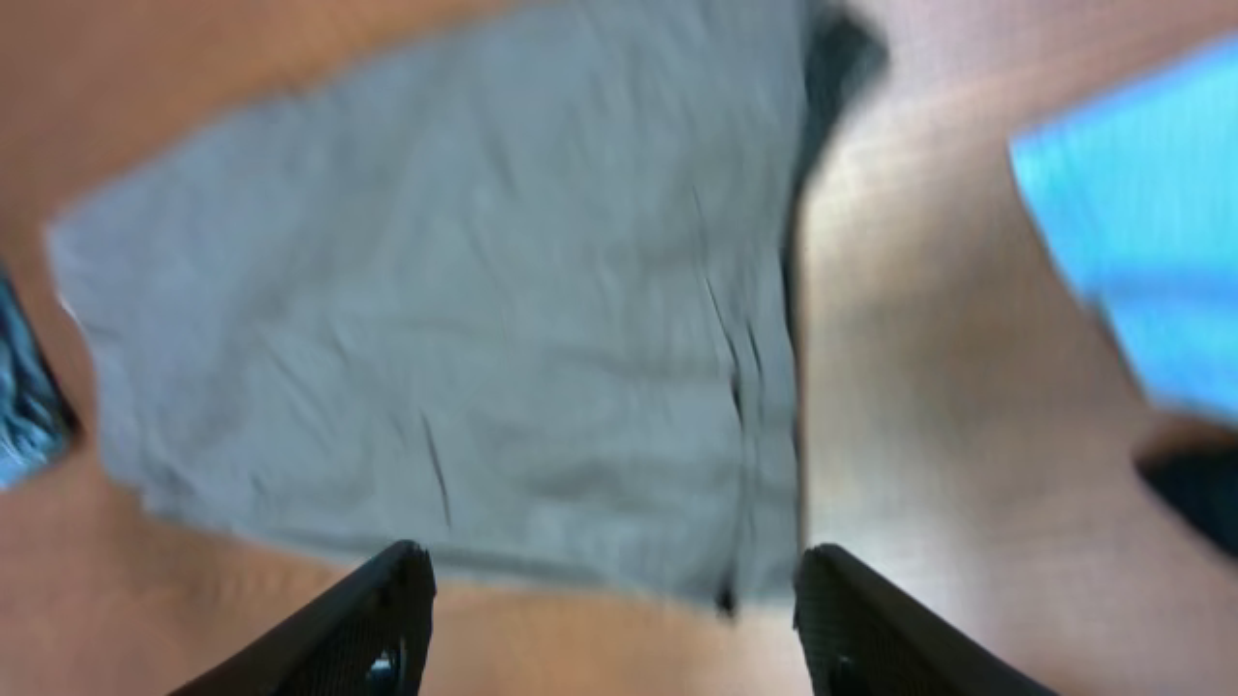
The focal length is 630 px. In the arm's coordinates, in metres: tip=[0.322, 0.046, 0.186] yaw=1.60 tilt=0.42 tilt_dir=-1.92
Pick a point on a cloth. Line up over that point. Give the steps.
Cloth: pixel (1128, 167)
Spot straight below the gripper: (792, 310)
Offset right in the picture ≈ 0.108 m
Offset up in the picture ≈ 0.061 m
Picture right, in the arm's axes = (cos(yaw), sin(yaw)) = (cos(1.60), sin(1.60)) = (-0.029, 1.000)
Picture up, in the arm's axes = (-sin(yaw), cos(yaw)) = (-1.000, -0.029)
Move = offset right × picture right + offset up × picture up = 0.108 × (-0.029, 1.000) + 0.061 × (-1.000, -0.029) = (-0.064, 0.106) m
New position = tip + move = (0.322, 0.046) + (-0.064, 0.106) = (0.258, 0.152) m
Distance to move = √((-0.064)² + 0.106²) = 0.124 m
Lined up already (within 0.02 m)? 0.124 ≥ 0.02, so no
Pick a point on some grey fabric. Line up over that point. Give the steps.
Grey fabric: pixel (422, 290)
Spot straight below the gripper: (792, 310)
Offset right in the picture ≈ -0.201 m
Offset up in the picture ≈ -0.007 m (measured in the arm's xy plane; from this camera angle, the point appears above the landing spot)
Picture right, in the arm's axes = (cos(yaw), sin(yaw)) = (cos(1.60), sin(1.60)) = (-0.029, 1.000)
Picture up, in the arm's axes = (-sin(yaw), cos(yaw)) = (-1.000, -0.029)
Move = offset right × picture right + offset up × picture up = -0.201 × (-0.029, 1.000) + (-0.007) × (-1.000, -0.029) = (0.013, -0.201) m
New position = tip + move = (0.322, 0.046) + (0.013, -0.201) = (0.335, -0.155) m
Distance to move = √(0.013² + (-0.201)²) = 0.201 m
Lined up already (within 0.02 m)? 0.201 ≥ 0.02, so no
